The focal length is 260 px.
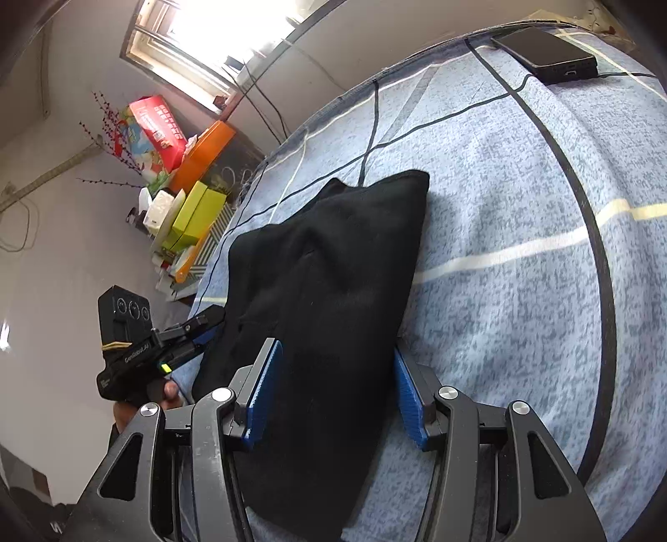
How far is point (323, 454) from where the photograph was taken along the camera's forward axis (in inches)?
3.96

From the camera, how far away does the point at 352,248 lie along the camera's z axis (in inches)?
5.55

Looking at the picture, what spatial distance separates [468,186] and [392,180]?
1.92 inches

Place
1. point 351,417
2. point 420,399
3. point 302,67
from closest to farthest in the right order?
point 420,399 < point 351,417 < point 302,67

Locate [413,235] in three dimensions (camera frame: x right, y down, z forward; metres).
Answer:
(0.042, -0.023, 0.127)

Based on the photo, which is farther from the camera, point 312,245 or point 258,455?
point 312,245

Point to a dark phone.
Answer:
(546,54)

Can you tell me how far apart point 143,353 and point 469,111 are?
34.7cm

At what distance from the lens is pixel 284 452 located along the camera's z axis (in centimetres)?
11.1

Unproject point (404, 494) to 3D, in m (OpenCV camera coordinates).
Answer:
(0.031, 0.092, 0.079)

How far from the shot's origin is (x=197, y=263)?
22.20 inches

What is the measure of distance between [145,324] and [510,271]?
0.355 m

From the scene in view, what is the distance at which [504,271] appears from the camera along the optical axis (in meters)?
0.098

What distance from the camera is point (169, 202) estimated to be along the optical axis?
54.2cm

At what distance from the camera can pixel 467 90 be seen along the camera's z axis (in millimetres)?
176

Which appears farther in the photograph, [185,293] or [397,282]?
[185,293]

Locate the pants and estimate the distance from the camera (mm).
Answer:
[334, 267], 146 mm

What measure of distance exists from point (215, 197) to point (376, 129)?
52.3 cm

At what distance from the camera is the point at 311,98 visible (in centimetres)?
55.0
